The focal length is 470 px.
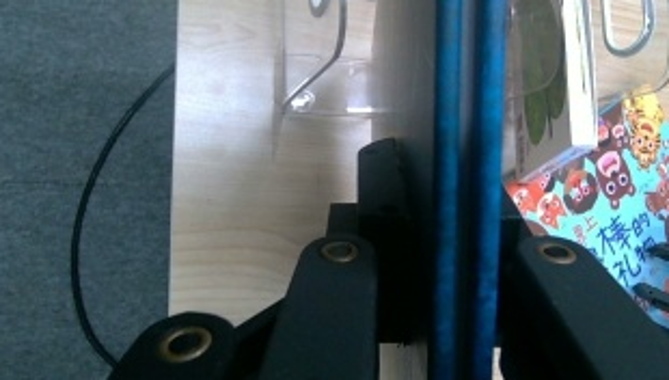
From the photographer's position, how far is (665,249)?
0.430 metres

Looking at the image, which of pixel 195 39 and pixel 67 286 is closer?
pixel 195 39

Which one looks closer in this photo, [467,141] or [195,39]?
[467,141]

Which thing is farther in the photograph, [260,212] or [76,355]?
[76,355]

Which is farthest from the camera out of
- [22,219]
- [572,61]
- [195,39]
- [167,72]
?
[167,72]

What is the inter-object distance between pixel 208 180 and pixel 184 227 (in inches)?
1.46

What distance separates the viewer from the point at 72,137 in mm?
907

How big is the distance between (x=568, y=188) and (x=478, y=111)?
40.3cm

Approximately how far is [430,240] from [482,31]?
31 mm

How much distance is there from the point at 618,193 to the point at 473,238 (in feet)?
1.466

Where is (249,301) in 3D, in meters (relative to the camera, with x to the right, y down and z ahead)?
(-0.061, 0.081, 0.351)

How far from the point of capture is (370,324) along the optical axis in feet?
0.199

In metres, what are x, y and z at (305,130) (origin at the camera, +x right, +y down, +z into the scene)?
(-0.022, -0.047, 0.368)

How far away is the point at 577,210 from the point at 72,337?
88.4 centimetres

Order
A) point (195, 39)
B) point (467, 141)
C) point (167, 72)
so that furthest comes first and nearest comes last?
1. point (167, 72)
2. point (195, 39)
3. point (467, 141)

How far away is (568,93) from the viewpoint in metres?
0.282

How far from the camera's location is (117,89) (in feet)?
3.056

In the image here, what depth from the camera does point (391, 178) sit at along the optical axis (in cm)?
10.1

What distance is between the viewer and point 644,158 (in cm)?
44.5

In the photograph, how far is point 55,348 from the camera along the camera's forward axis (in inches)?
34.98

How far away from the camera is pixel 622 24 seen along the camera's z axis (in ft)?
1.153

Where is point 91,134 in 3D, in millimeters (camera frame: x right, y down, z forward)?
(-456, -105, 916)

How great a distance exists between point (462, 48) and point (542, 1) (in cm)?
31.1
